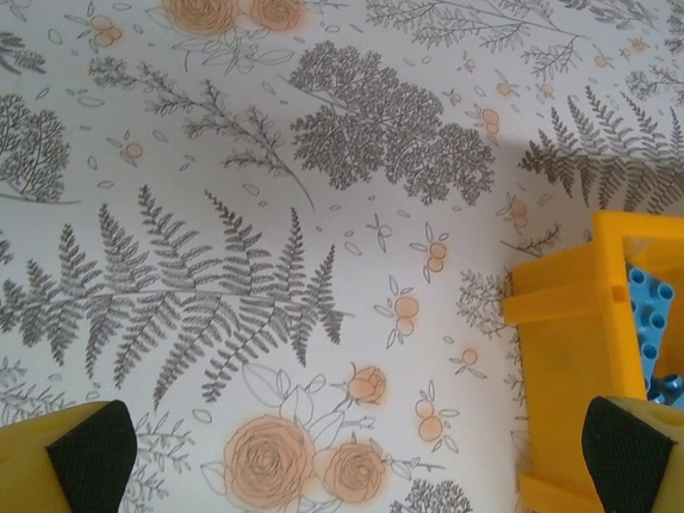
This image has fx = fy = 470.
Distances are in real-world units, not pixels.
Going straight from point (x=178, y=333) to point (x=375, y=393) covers 0.098 m.
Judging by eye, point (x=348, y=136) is 0.257 m from the camera.
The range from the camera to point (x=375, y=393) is 0.228 m.
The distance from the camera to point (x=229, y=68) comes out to 0.248 m.
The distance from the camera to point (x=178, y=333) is 0.212 m.
